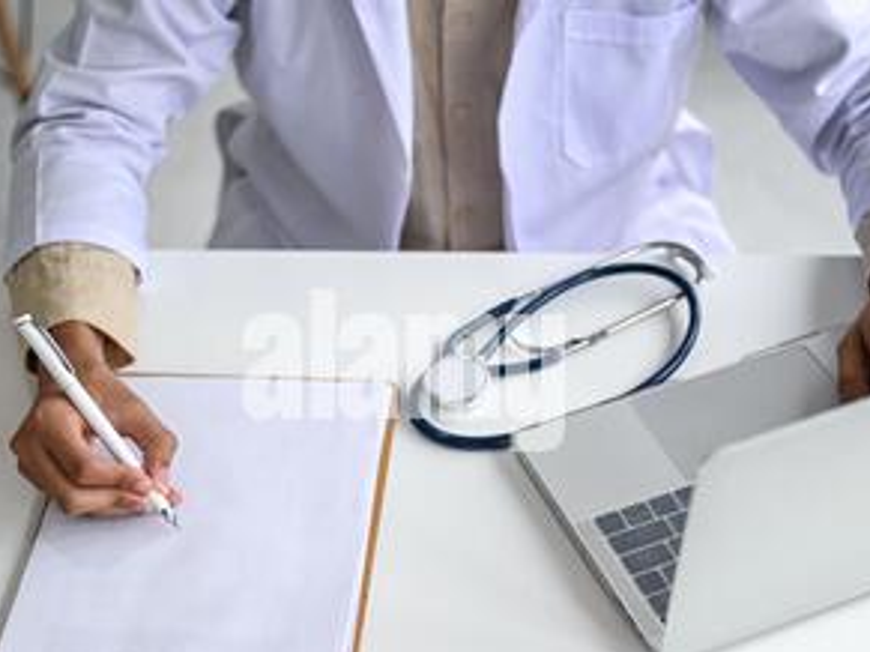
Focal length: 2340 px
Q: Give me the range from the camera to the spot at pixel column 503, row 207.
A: It's 1.89 metres away.
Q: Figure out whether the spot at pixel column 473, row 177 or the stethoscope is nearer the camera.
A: The stethoscope is in front.
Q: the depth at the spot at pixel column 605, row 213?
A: 1.94 metres, roughly.
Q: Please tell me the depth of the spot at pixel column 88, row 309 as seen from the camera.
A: Its depth is about 1.62 metres.
